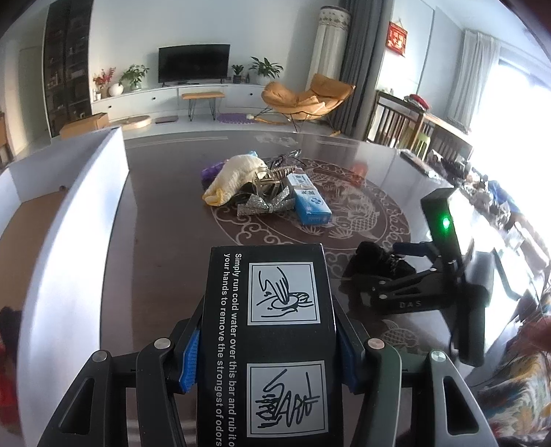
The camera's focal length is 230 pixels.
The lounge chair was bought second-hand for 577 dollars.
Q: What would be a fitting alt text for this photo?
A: A robot gripper works over a glossy table holding a small pile of packages, with a living room behind it.
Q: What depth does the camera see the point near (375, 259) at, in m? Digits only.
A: 0.270
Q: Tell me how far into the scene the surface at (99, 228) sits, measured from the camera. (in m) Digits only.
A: 0.219
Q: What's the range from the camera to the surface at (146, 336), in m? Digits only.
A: 0.177
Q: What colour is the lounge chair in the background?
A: The lounge chair is tan.
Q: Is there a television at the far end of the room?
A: Yes, there is.
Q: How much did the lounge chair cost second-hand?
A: 577 dollars
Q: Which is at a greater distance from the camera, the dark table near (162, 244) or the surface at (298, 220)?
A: surface at (298, 220)
